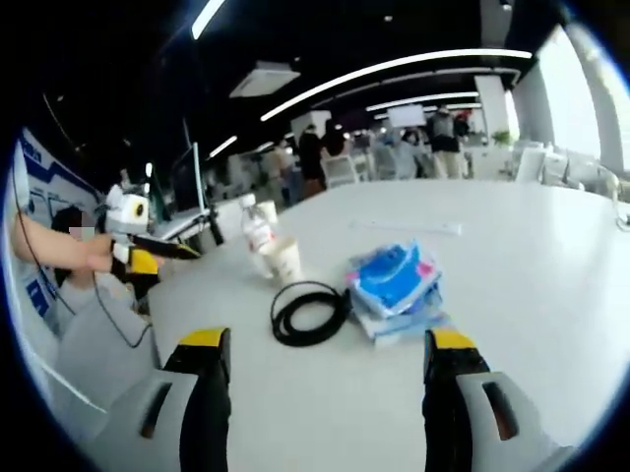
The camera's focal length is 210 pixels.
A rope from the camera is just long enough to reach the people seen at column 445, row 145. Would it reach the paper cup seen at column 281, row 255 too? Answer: yes
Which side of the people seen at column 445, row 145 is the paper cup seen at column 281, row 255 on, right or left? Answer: left
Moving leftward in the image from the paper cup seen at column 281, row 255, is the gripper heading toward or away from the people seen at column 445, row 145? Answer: away from
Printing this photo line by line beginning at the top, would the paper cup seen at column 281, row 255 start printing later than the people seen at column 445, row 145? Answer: yes
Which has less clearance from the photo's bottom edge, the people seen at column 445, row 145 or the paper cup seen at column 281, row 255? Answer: the paper cup
